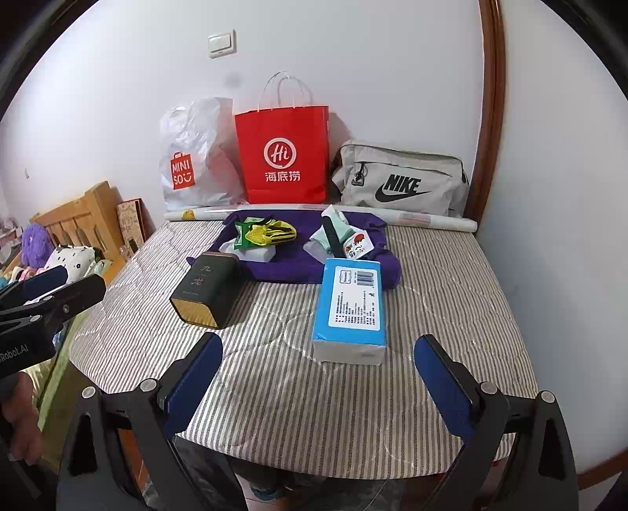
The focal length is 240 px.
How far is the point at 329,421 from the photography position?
9.82 inches

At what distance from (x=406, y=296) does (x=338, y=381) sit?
0.644 feet

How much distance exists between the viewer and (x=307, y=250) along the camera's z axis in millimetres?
491

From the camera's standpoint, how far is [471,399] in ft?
0.199

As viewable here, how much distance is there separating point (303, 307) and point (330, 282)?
7.4 centimetres

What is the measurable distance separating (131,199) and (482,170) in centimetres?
134.8

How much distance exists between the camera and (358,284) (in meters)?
0.342

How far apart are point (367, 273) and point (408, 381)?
0.168 meters

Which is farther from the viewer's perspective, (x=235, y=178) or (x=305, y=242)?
(x=235, y=178)

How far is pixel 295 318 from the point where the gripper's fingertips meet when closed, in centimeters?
25.1

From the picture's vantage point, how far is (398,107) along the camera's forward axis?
55.1cm

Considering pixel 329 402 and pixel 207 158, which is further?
pixel 207 158

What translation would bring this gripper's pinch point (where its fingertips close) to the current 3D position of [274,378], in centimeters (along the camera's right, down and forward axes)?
(-6.1, 11.1, 16.5)

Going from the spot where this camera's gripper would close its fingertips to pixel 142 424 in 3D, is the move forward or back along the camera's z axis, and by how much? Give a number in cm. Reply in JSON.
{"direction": "back", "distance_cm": 8.3}

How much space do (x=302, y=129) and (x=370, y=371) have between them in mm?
536

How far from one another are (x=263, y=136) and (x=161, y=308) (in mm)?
462

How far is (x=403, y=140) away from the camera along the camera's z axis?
0.615 meters

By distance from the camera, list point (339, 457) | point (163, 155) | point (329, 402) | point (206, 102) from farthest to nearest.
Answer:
1. point (163, 155)
2. point (206, 102)
3. point (329, 402)
4. point (339, 457)

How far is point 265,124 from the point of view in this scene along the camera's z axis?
51.4cm

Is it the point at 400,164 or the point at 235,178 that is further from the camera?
the point at 235,178

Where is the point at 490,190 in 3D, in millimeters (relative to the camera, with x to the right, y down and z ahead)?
(547, -245, 602)

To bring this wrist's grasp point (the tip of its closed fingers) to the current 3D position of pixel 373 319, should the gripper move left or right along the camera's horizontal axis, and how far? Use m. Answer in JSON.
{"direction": "right", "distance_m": 0.067}

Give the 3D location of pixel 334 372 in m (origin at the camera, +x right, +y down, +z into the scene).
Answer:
(0.020, 0.140, 0.301)

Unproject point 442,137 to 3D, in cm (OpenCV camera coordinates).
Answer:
(37.6, -39.4, 58.8)

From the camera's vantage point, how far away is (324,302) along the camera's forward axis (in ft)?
1.050

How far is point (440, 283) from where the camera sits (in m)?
0.424

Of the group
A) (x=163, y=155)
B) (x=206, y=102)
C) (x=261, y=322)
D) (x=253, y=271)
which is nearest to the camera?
(x=261, y=322)
